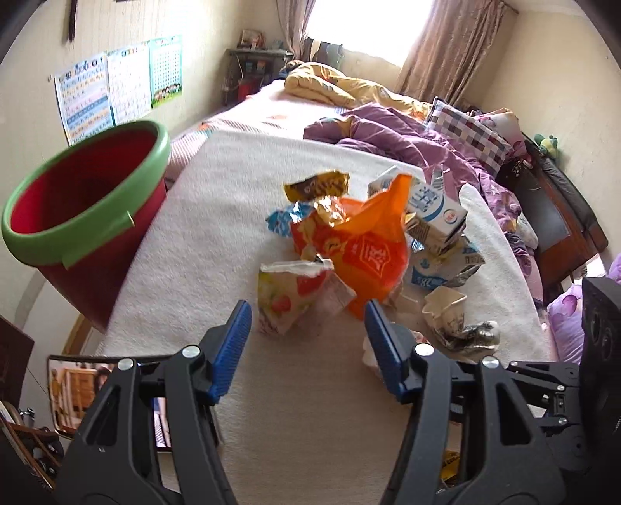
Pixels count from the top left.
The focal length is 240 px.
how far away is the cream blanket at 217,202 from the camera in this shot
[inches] 9.7 in, roughly.
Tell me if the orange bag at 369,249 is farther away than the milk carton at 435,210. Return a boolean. false
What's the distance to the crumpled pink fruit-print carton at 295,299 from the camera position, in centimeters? The crumpled pink fruit-print carton at 295,299 sits about 14.8 cm away.
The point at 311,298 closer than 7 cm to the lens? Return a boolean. false
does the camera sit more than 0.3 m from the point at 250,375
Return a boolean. false
